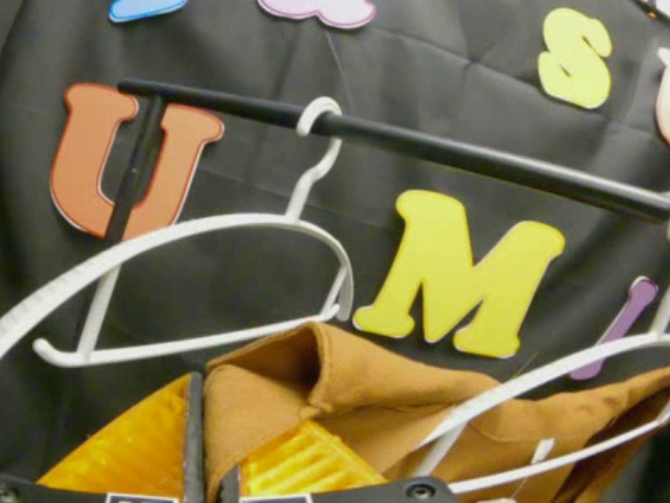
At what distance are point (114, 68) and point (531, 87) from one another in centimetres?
75.7

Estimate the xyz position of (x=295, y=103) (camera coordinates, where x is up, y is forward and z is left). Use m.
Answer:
(0.271, 0.696, 0.058)

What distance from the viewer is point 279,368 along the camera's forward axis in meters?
0.155

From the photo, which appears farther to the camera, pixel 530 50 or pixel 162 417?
pixel 530 50

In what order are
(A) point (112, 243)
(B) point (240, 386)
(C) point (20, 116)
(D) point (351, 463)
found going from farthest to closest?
(C) point (20, 116)
(A) point (112, 243)
(B) point (240, 386)
(D) point (351, 463)

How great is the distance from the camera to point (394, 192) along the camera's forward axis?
2.332 ft

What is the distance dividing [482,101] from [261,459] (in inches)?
29.83

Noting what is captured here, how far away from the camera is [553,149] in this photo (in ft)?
2.378

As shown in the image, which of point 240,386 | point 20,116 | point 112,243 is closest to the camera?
point 240,386

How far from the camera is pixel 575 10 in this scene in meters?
0.694

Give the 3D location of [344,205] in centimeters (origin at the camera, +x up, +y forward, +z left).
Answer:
(8.1, 70.6, -1.6)

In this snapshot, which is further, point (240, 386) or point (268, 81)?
point (268, 81)

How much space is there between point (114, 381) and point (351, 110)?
2.229 feet

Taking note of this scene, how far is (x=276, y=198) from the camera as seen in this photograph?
2.271ft

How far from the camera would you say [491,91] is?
28.08 inches

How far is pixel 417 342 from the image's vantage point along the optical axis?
74.0 centimetres

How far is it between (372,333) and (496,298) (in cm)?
22.0

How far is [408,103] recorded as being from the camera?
2.325 ft

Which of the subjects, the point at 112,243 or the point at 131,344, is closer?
the point at 112,243

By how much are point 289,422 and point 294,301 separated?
605 mm

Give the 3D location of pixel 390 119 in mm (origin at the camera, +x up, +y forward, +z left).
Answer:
(240, 709, -98)

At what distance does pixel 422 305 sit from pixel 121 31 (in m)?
0.758

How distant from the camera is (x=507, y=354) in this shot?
748 mm
